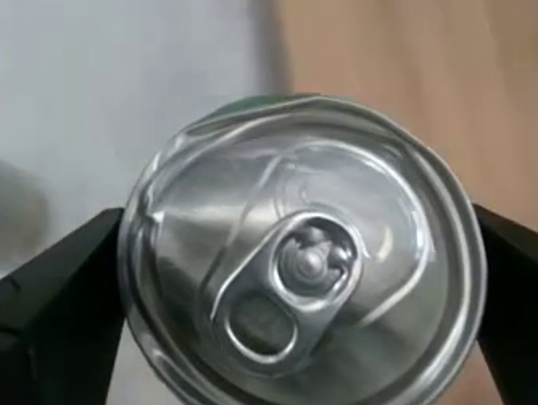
A puck slides from the wooden board at (416, 37) horizontally toward the right border of the image. Will it go over the image's central vertical line?
Answer:
no
One statement says the wooden board at (416, 37) is right of the image centre; another says it is left. Which should be accepted, the second or the first?
Answer:
the first
